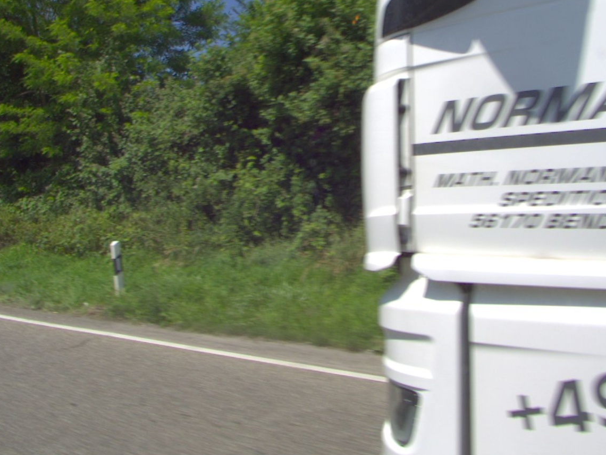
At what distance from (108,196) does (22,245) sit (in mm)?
2381

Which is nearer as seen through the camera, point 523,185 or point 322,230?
point 523,185

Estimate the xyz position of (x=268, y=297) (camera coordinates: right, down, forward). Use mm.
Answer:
(-498, 970, 7549)

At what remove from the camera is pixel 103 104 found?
13722 millimetres

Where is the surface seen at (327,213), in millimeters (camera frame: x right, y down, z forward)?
(503, -275, 10770)

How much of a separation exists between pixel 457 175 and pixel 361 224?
72.4 inches

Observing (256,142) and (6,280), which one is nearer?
(6,280)

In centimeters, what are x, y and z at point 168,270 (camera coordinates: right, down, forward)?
(-242, 74, 931)

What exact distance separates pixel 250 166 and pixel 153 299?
167 inches

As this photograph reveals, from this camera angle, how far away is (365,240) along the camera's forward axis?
348 inches

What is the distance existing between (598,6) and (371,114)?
9282 mm

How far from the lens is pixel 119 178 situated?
12.7 meters

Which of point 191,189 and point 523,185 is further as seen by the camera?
point 191,189

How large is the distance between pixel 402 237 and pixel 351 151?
180cm

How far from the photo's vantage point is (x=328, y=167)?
10.5 meters

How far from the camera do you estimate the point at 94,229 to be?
1163 centimetres

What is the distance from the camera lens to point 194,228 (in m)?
10.8

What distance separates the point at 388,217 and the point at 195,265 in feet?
12.1

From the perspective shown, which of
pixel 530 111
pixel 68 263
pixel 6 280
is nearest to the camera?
pixel 530 111

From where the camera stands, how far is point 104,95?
14.2 meters

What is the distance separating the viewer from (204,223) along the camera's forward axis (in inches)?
430

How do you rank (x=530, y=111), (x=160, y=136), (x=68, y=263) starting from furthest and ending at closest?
(x=160, y=136) → (x=68, y=263) → (x=530, y=111)

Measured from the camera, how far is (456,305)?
7125mm
